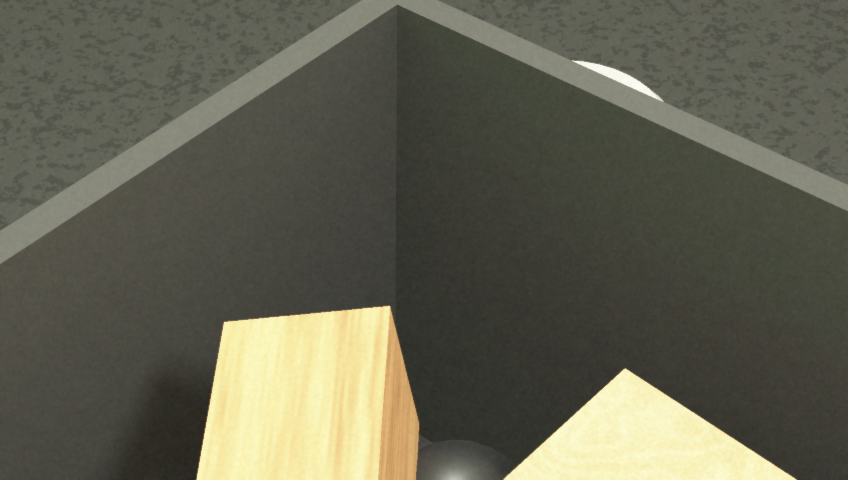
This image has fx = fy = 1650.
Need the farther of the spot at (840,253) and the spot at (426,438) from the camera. The spot at (426,438)
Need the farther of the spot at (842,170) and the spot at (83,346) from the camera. The spot at (842,170)
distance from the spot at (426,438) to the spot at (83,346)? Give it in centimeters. 17.6 centimetres
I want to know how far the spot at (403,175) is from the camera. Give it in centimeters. 49.2 centimetres
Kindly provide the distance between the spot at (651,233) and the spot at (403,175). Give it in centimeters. 8.8 centimetres
